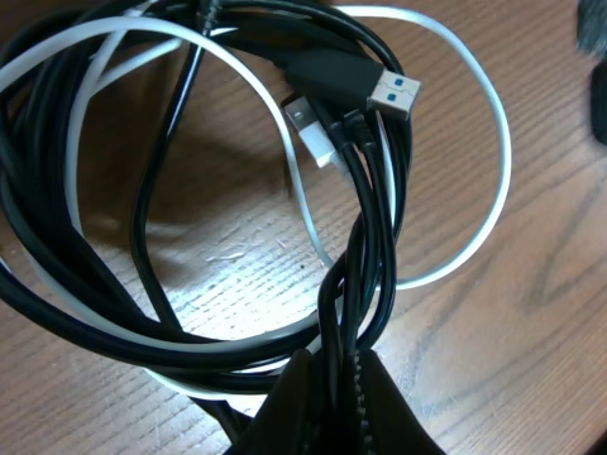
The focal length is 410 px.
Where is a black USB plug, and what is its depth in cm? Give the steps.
Location: (338, 76)
Opposite edges: (288, 60), (414, 101)
Apparent span = √((414 - 288)² + (101 - 60)²) = 133 px
Real span ≈ 4.0 cm
Depth = focal length × real span / apparent span = 410 × 4.0 / 133 = 12.3 cm
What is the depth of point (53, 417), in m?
0.136
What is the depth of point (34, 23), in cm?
10.7
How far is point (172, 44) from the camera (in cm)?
12.5
